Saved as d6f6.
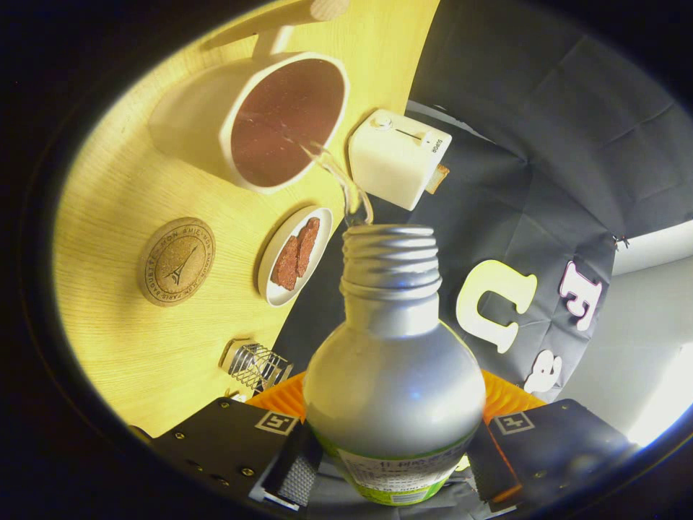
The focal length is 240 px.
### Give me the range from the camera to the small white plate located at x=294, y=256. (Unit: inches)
15.7 in

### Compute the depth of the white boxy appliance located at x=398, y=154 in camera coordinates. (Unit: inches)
13.2 in

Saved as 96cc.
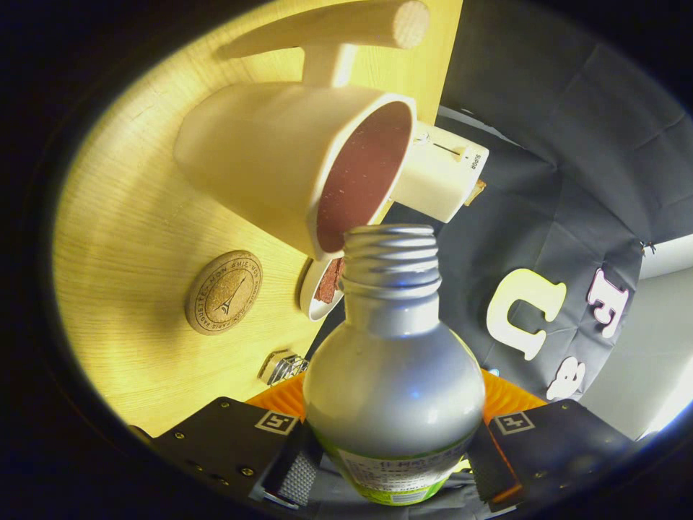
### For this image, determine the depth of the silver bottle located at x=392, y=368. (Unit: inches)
2.7 in

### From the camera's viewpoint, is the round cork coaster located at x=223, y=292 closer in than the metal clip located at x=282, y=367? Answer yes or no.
yes

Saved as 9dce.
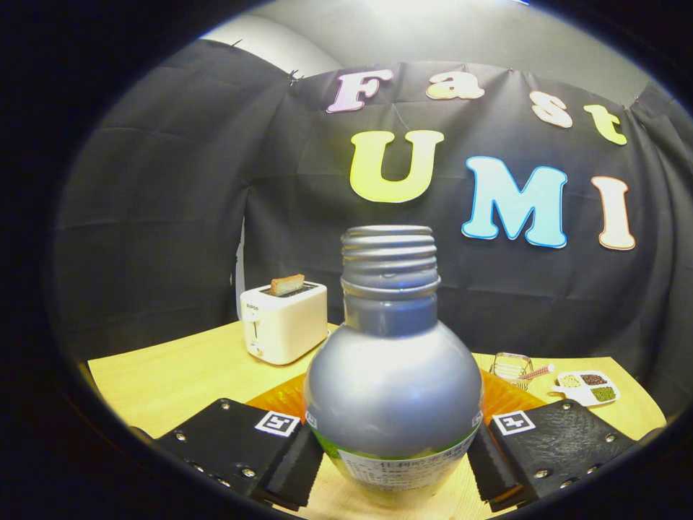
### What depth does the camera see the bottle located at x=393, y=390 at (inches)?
2.4 in

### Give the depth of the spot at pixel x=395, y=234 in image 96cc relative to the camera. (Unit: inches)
2.9 in

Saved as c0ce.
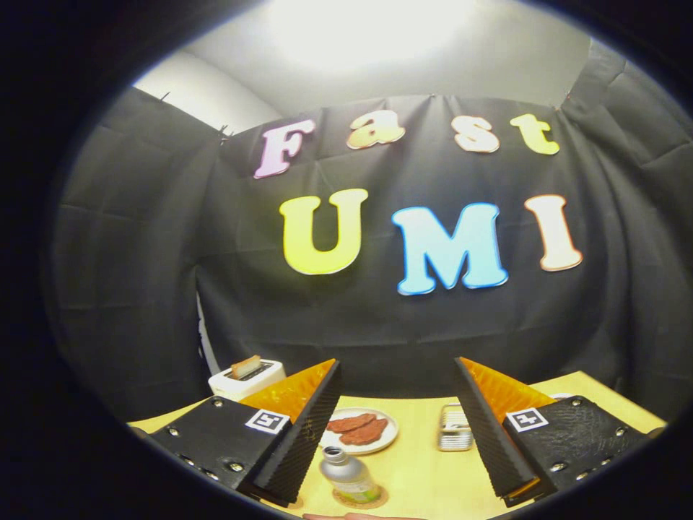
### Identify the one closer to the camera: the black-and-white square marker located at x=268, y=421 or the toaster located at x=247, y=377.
the black-and-white square marker

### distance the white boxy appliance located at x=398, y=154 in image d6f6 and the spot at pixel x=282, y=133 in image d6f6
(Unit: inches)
10.5 in

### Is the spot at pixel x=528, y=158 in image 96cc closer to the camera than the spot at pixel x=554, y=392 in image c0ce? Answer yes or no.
no

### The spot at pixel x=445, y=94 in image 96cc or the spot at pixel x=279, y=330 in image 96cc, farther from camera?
the spot at pixel x=445, y=94 in image 96cc

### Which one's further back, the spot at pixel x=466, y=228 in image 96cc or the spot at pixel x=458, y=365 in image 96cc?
the spot at pixel x=466, y=228 in image 96cc

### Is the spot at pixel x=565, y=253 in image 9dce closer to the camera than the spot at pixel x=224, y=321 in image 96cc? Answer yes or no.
no

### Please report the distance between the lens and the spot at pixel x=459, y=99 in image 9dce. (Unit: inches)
24.5 in

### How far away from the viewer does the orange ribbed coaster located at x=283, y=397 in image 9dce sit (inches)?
3.6 in

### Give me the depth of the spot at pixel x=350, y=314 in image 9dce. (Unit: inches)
3.2 in

